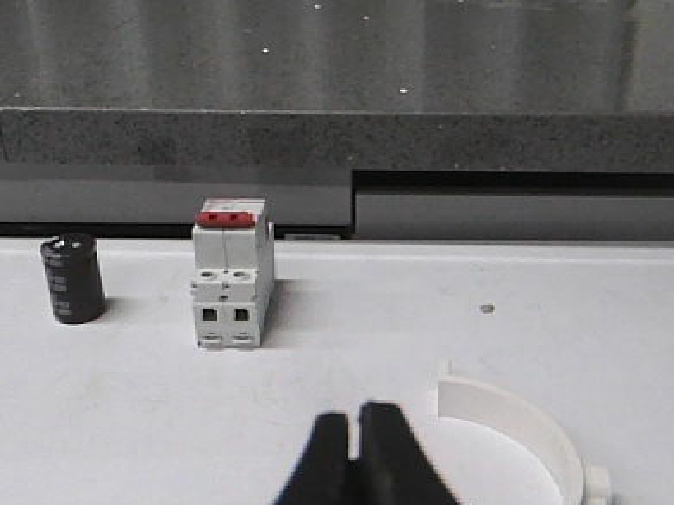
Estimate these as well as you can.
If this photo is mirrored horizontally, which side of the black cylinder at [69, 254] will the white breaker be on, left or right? Left.
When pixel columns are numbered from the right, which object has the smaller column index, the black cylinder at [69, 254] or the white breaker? The white breaker.
